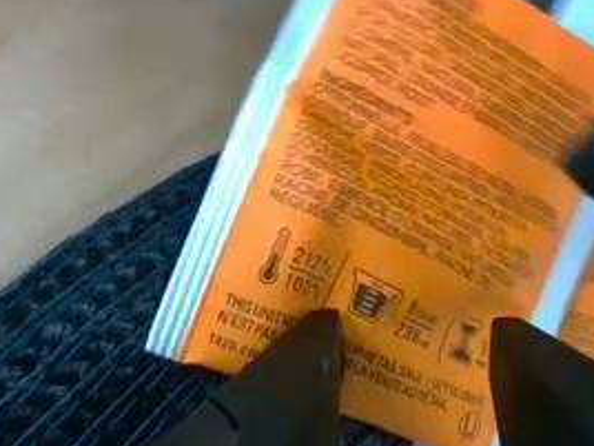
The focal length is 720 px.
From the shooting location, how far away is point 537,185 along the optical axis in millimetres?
110

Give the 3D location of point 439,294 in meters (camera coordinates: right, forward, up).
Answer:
(0.022, 0.107, -0.011)

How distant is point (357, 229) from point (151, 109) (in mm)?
34

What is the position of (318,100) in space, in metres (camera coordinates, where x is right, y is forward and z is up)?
(0.003, 0.101, 0.017)

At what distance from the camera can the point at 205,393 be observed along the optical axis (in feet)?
0.320

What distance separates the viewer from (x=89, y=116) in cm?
9.9

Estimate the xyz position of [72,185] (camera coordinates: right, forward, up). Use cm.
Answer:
(-2.9, 9.6, 0.5)

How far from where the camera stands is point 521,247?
11.1cm

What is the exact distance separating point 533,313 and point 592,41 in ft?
0.145

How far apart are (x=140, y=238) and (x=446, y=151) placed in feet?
0.148

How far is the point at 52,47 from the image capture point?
98 mm

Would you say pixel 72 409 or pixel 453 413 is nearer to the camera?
pixel 72 409

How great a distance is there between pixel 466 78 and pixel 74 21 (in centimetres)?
5.6

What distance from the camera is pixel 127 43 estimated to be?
103 millimetres

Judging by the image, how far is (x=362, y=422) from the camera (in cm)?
10.7

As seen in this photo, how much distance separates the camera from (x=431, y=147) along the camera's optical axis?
10.4 centimetres

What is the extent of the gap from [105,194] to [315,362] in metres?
0.036

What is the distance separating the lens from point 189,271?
0.096 metres
